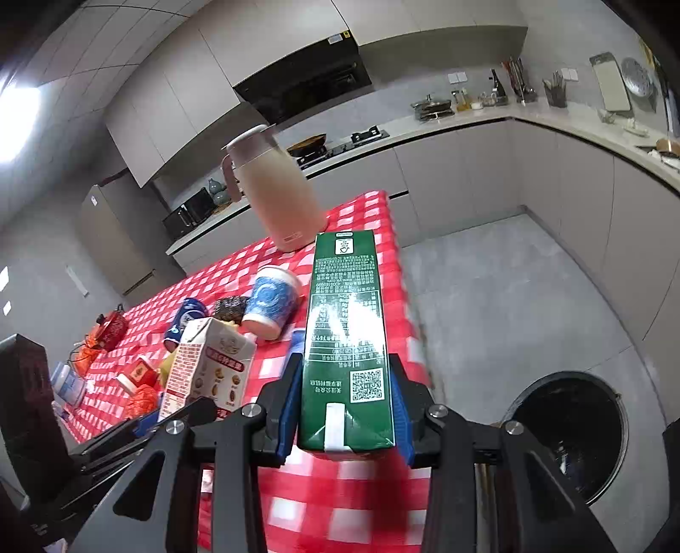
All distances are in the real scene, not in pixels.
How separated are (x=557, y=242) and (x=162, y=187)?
3543 millimetres

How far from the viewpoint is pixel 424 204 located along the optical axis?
1.687 metres

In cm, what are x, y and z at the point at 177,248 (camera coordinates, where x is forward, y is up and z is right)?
(201.6, 40.7, -149.5)

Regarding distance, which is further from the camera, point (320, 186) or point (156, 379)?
point (320, 186)

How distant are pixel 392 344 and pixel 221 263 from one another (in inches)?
24.88

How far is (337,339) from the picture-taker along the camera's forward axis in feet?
0.370

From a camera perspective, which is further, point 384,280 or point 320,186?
point 320,186

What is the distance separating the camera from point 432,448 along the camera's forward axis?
6.4 cm

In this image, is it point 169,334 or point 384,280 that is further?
point 169,334

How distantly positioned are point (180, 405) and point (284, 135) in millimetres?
2269

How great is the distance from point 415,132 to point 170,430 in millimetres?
1769

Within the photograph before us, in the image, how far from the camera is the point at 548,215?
49.46 inches

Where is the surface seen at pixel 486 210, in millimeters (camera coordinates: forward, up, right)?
(1659, 614, 1074)

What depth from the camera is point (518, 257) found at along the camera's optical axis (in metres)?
1.369

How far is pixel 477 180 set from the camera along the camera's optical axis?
1512 millimetres

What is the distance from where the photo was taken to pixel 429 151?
142.5cm

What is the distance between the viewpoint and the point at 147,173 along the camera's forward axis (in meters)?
1.704

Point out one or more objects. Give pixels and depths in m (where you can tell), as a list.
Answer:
- black bin (570, 430)
- green carton (347, 340): 0.112 m
